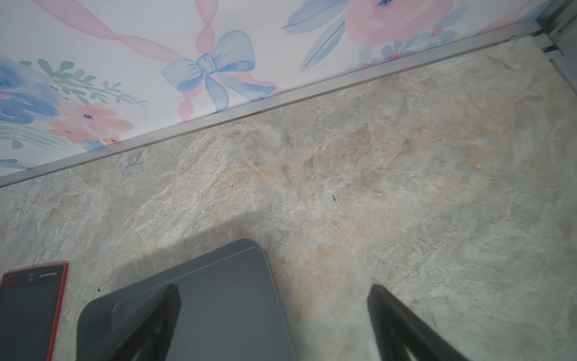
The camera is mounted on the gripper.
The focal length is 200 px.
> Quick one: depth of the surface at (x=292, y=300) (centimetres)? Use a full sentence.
From the viewpoint of this photo, the surface at (x=292, y=300) is 24.3 cm away.
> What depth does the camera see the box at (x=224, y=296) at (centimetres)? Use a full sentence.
The camera is separated from the box at (x=224, y=296) by 25.8 cm.
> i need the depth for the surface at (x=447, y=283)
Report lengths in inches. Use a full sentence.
The z-distance from the camera to the surface at (x=447, y=283) is 8.5 in.
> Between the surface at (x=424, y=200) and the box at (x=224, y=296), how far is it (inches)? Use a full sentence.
The surface at (x=424, y=200) lies at a distance from the box at (x=224, y=296) of about 10.7 in.
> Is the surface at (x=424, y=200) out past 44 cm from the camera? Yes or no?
no
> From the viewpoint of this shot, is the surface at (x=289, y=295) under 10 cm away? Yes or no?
no
